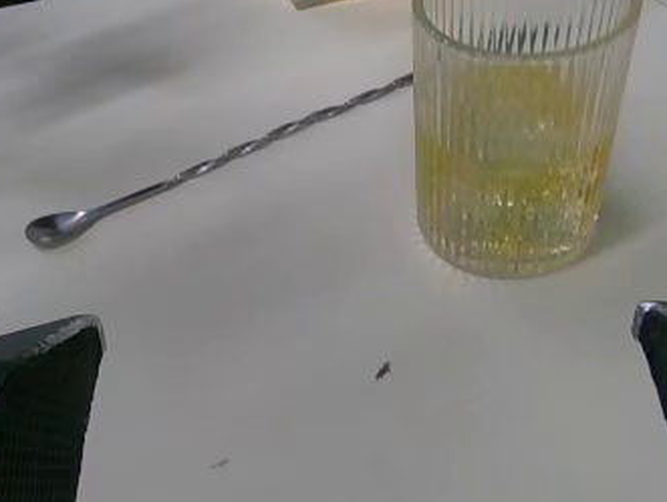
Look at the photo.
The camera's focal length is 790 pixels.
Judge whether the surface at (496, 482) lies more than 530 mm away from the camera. Nope.
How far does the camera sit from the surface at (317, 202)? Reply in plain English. The camera sees the surface at (317, 202) at a depth of 321 mm.
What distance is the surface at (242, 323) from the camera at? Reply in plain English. The camera sees the surface at (242, 323) at a depth of 281 mm.
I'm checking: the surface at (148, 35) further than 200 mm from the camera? Yep.
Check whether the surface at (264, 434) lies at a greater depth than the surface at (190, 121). Nope.
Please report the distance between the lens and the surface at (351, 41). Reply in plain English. The surface at (351, 41) sits 399 mm from the camera.
